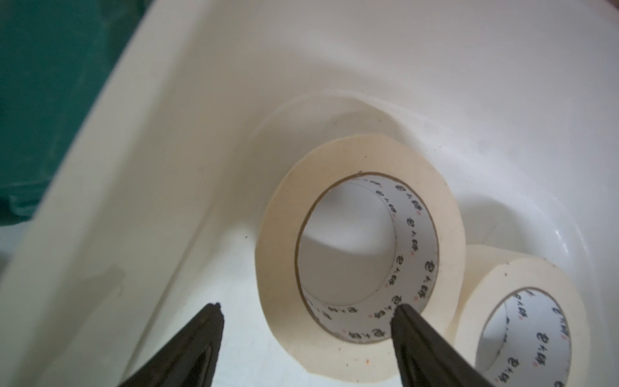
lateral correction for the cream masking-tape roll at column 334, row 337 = right
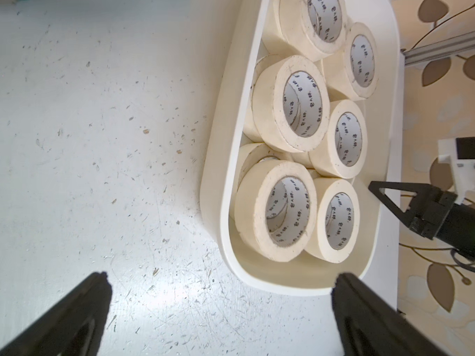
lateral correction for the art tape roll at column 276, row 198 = right
